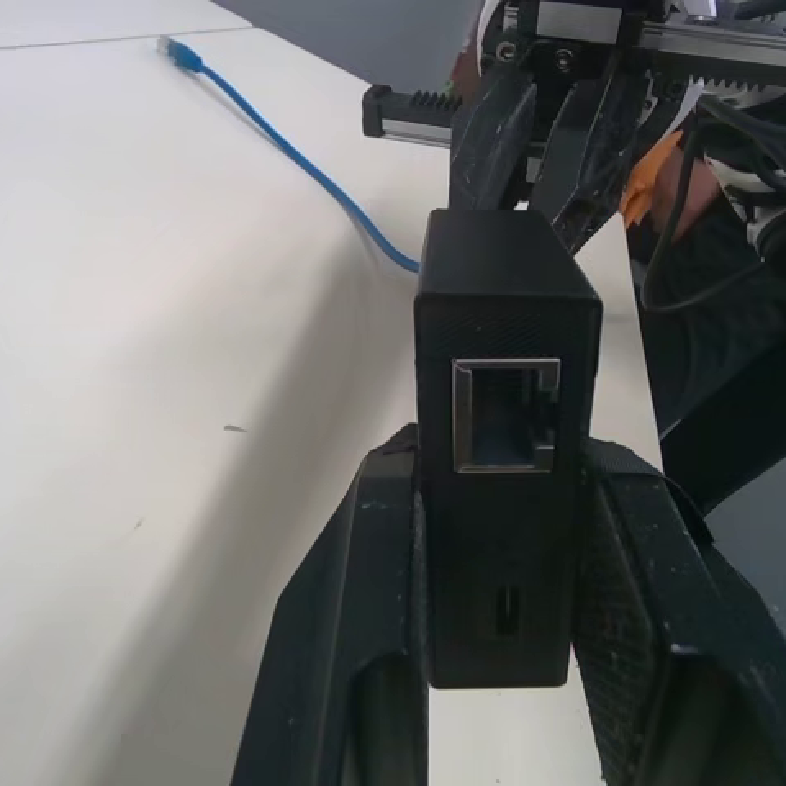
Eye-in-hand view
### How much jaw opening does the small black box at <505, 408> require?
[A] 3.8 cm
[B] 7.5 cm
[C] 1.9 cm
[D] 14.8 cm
[C] 1.9 cm

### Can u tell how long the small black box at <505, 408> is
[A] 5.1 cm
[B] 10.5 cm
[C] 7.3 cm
[C] 7.3 cm

